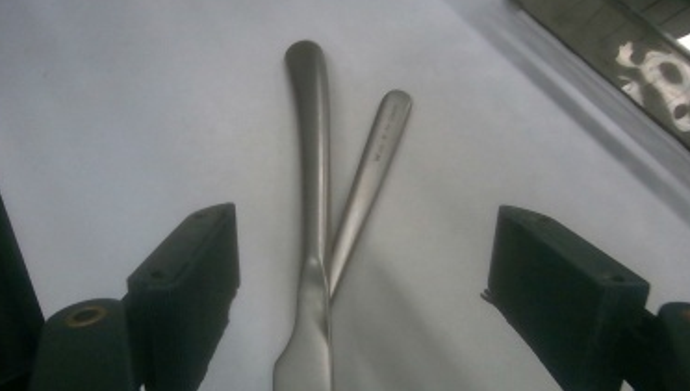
i need the depth for the spot at (242, 17)
Use inches. Round it.
=> ~8 inches
Depth of the spot at (91, 241) from the viewer in inches? Round it.
=> ~6 inches
Which is nearer to us in this shot, the spot at (336, 223) or the spot at (397, 39)?
=> the spot at (336, 223)
Check: the spot at (410, 314) nearer than 3 inches to camera? (yes/no)
=> no
Out of the spot at (440, 373) and the spot at (86, 317), which one is the farther away?
=> the spot at (440, 373)
